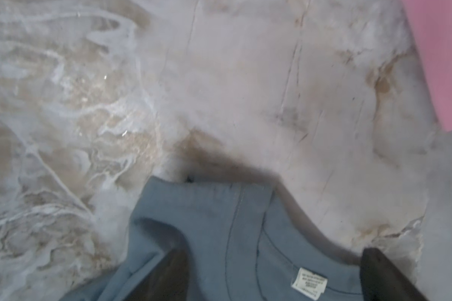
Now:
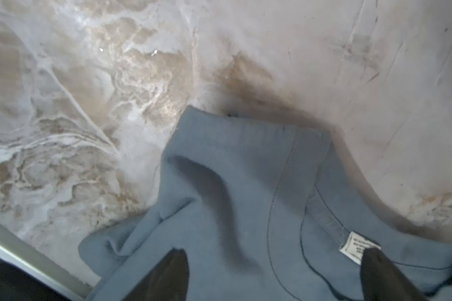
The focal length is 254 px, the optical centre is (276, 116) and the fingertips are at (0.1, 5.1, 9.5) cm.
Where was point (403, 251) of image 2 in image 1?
[349, 281]
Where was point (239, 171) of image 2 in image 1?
[196, 225]
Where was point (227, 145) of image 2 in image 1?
[184, 205]
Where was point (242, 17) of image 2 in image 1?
[195, 102]
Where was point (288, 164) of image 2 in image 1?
[236, 215]
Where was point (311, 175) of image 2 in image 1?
[258, 222]
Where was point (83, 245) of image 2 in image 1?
out of view
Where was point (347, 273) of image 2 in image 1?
out of view
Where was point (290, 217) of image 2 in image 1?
[244, 260]
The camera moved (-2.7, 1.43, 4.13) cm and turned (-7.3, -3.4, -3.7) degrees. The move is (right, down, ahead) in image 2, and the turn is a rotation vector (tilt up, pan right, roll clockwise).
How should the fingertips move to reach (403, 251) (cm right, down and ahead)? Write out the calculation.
Same point in image 1: (349, 281)
Lens distortion: small
Without the rotation = (349, 281) rotated by (7.3, 3.4, 3.7) degrees = (350, 245)
Parallax in x = 350 - 403 = -53 px
Pixels from centre = 350 - 276 = 74 px
Depth = (focal length × move right - pixels from centre × move ahead) / parallax = (254 × (-2.7) - 74 × 4.13) / (-53) = (-685.8 - 305.62) / (-53) = -991.42 / (-53) = 18.7 cm
Right of the camera ≈ 9.4 cm
Down from the camera ≈ 9.3 cm
From the fingertips = (right, down, depth) - fingertips = (9.4, 9.3, 18.7) - (0.1, 5.1, 9.5) = (9.3, 4.2, 9.2) cm
Between the fingers? no
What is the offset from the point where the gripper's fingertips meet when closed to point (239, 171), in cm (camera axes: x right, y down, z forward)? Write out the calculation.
Same point in image 1: (196, 225)
Lens distortion: small
Without the rotation = (196, 225) rotated by (7.3, 3.4, 3.7) degrees = (210, 183)
Parallax in x = 210 - 239 = -29 px
Pixels from centre = 210 - 276 = -66 px
Depth = (focal length × move right - pixels from centre × move ahead) / parallax = (254 × (-2.7) - (-66) × 4.13) / (-29) = (-685.8 - (-272.58)) / (-29) = -413.22 / (-29) = 14.2 cm
Right of the camera ≈ -2.0 cm
Down from the camera ≈ 2.9 cm
From the fingertips = (right, down, depth) - fingertips = (-2.0, 2.9, 14.2) - (0.1, 5.1, 9.5) = (-2.1, -2.2, 4.7) cm
Between the fingers? no
